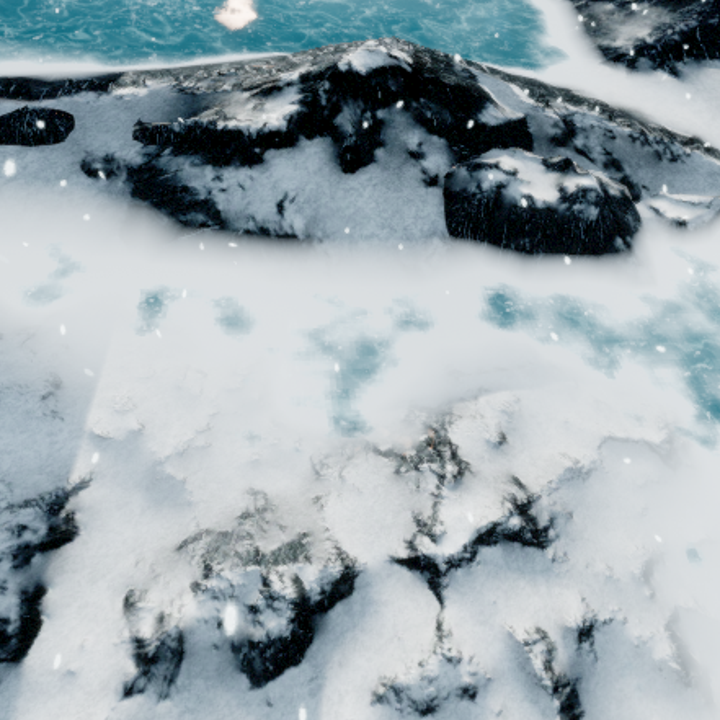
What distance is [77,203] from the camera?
512cm

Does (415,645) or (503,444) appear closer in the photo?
(415,645)

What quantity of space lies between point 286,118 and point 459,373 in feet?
10.2

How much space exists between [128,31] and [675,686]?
9751 mm

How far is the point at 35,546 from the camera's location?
3.08m

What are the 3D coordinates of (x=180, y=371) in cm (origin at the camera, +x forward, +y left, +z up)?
(415, 142, -10)

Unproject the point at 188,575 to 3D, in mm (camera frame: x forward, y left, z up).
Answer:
(3033, 1006, -1274)

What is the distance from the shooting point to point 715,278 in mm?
5651

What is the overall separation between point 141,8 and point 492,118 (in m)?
6.00

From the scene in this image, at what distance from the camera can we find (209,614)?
2872 millimetres

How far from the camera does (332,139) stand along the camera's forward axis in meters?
5.32

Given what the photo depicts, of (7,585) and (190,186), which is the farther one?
(190,186)

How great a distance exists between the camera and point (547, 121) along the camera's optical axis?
6.18 metres

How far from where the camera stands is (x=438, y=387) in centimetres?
431

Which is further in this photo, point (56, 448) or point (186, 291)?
point (186, 291)

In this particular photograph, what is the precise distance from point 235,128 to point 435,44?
15.9ft

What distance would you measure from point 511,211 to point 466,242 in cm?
54

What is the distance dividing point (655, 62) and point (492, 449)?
7.60m

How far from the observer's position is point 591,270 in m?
5.33

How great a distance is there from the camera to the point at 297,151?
17.2 ft

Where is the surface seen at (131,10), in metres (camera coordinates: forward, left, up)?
(8.24, 3.47, 5.30)

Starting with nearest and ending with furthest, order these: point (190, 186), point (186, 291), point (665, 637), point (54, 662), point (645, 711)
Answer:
point (54, 662)
point (645, 711)
point (665, 637)
point (186, 291)
point (190, 186)

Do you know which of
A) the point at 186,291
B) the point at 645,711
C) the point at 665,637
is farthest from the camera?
the point at 186,291
